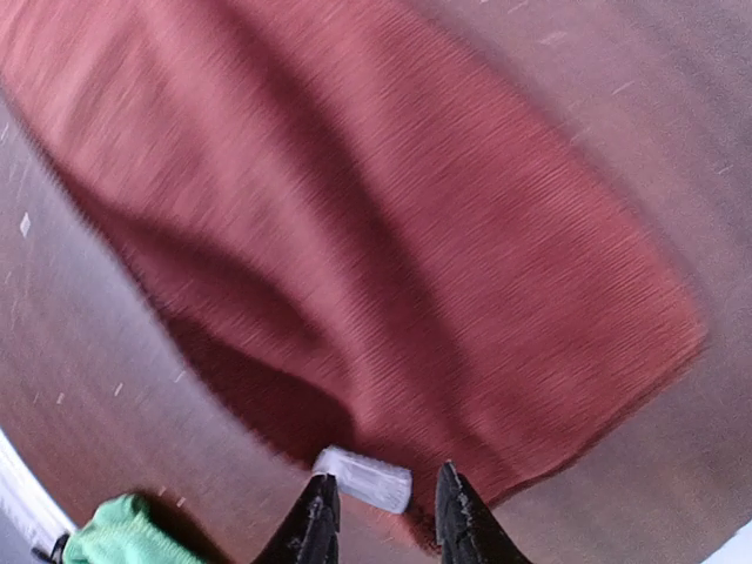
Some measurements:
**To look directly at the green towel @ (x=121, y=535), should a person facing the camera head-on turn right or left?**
right

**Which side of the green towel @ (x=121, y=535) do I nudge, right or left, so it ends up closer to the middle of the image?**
left

